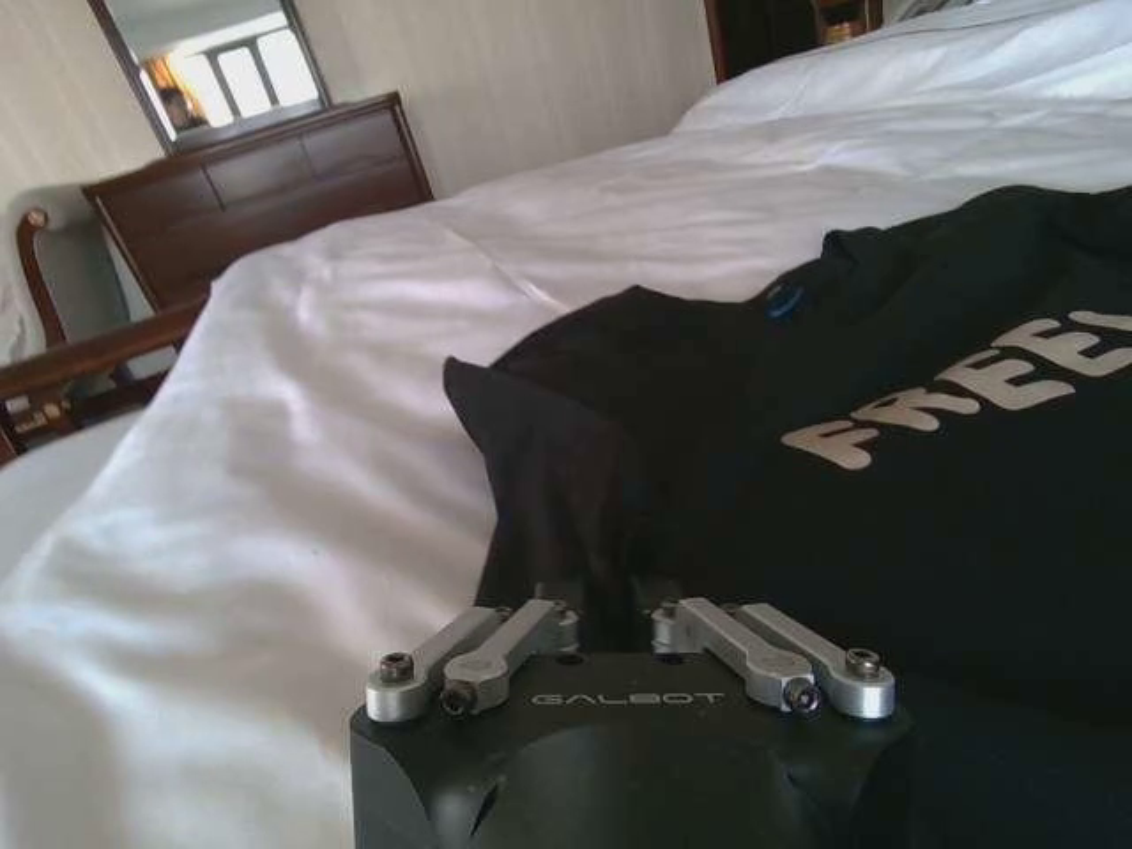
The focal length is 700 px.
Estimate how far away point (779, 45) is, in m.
3.20
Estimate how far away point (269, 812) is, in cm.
18.9
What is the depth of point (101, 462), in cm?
104.5
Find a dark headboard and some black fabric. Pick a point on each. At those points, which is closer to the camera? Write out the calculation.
Dark headboard: at (183, 216), depth ≈ 250.7 cm
Black fabric: at (957, 543), depth ≈ 22.0 cm
Comparison: 22.0 < 250.7
Closer: black fabric
